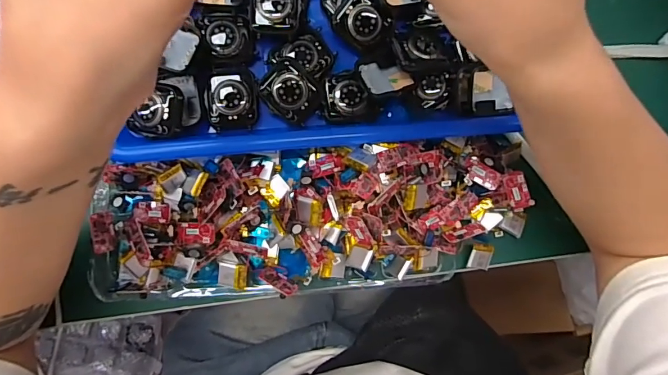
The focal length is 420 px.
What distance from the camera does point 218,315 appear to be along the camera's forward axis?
463 millimetres

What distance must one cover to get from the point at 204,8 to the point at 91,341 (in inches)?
30.40

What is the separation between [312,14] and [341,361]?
32.1cm

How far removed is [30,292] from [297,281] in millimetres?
161

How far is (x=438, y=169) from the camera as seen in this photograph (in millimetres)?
307

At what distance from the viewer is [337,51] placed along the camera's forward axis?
0.32 m

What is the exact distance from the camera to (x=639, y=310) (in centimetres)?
25.2

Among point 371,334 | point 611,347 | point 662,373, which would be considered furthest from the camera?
point 371,334

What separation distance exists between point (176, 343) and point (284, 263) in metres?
0.24

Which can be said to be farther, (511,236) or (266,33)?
(511,236)

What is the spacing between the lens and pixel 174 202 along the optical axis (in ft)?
0.98

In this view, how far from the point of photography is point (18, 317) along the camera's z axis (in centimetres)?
23.4

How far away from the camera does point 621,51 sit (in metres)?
0.35

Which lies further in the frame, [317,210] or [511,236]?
[511,236]

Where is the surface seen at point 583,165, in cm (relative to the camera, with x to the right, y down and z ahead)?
(13.5, -1.2, 22.9)

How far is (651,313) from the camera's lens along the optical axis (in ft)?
0.80

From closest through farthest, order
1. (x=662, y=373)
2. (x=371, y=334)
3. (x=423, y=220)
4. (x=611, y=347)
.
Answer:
(x=662, y=373) < (x=611, y=347) < (x=423, y=220) < (x=371, y=334)

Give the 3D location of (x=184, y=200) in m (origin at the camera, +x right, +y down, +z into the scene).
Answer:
(-0.107, 0.009, 0.302)

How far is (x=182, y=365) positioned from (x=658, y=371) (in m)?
0.43

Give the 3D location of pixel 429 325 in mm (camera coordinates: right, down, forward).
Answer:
(94, 136, 415)

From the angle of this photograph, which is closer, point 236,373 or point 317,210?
point 317,210

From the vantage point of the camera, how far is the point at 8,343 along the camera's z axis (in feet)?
0.80

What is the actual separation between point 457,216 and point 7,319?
28.9 cm
